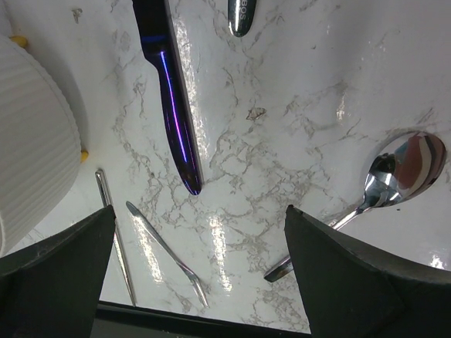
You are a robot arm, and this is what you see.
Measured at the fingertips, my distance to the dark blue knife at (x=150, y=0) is 12.2 centimetres.
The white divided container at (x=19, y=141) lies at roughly 16.4 centimetres from the camera.
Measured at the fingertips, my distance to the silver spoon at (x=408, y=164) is 13.0 centimetres.
